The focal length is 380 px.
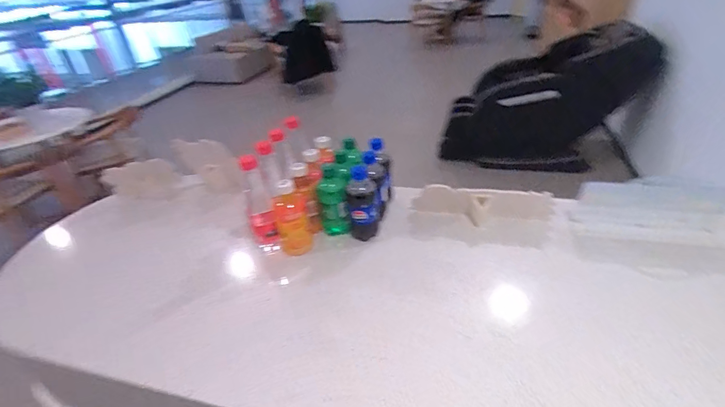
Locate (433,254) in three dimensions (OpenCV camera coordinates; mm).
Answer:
(140, 100, 743)

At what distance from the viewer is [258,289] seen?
715mm

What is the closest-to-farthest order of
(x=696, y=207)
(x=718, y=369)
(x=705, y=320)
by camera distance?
1. (x=718, y=369)
2. (x=705, y=320)
3. (x=696, y=207)

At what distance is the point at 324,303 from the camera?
67.3cm

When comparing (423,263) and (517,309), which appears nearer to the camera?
(517,309)

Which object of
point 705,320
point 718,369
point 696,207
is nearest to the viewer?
point 718,369

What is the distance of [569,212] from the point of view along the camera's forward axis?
2.560 ft

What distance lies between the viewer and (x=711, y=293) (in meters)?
0.617

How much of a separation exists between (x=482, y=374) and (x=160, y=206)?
88.3cm

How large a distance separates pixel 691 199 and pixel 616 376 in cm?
40.9

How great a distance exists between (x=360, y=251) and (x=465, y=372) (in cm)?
31.3

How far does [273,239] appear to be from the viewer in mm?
773

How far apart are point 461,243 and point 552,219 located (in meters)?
0.196

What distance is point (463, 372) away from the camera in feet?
1.785

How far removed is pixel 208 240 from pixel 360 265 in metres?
0.369

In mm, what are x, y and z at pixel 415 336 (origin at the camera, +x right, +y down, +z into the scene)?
(84, 209, 595)

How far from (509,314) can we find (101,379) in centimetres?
63.7

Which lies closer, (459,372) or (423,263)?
(459,372)

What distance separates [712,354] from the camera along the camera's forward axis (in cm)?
52.9

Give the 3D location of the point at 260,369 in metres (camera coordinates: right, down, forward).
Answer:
(-0.153, 0.249, 0.570)

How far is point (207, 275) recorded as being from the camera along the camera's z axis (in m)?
0.771

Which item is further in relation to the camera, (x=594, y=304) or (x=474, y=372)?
(x=594, y=304)

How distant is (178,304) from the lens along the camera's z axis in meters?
0.704
